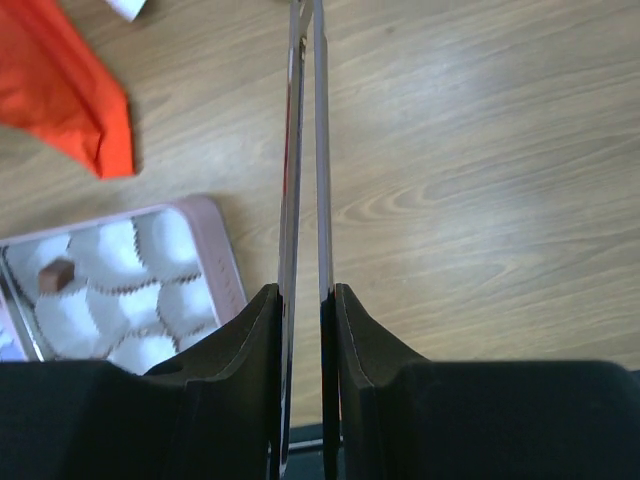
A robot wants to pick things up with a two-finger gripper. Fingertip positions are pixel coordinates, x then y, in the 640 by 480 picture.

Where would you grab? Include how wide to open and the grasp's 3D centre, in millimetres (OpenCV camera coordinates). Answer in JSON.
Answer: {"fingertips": [[187, 240], [237, 265]], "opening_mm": 45, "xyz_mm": [-90, 9, 320]}

